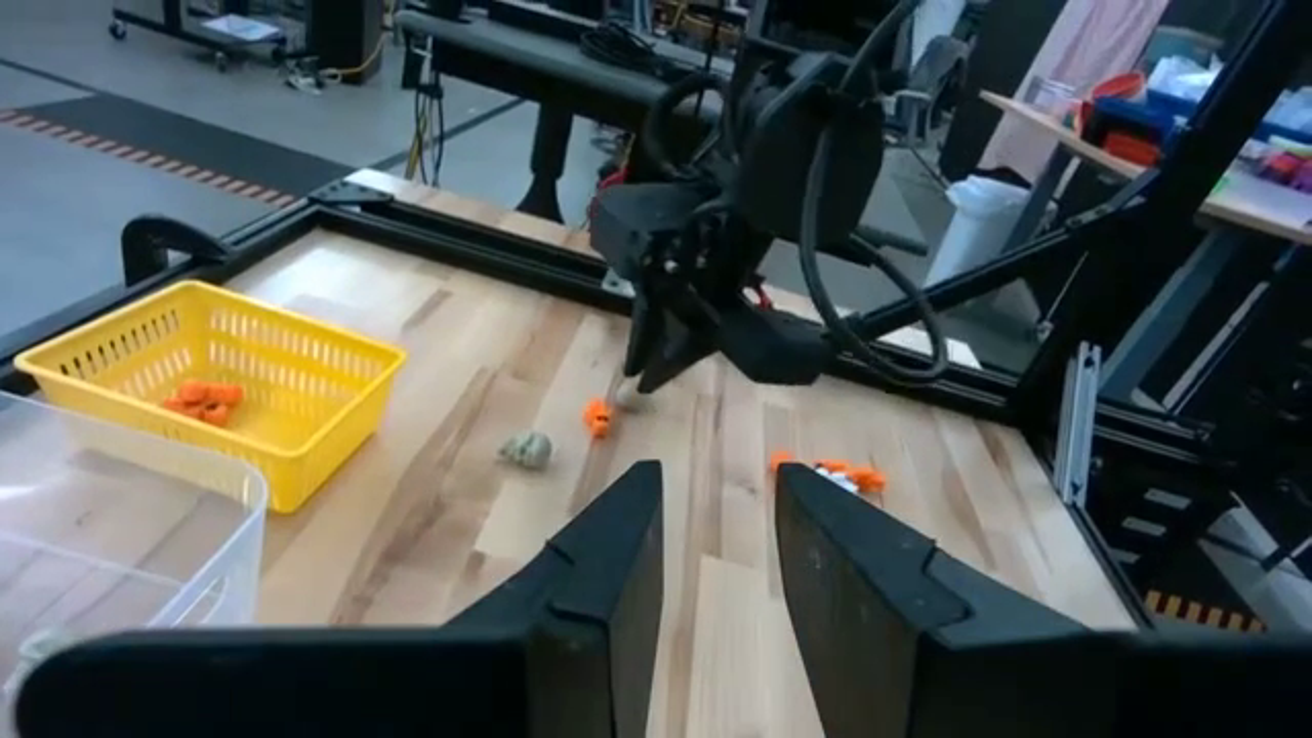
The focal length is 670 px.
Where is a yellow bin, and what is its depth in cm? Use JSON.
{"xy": [193, 331], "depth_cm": 42.0}
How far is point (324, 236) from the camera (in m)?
0.623
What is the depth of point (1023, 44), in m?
3.956
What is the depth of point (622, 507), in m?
0.086
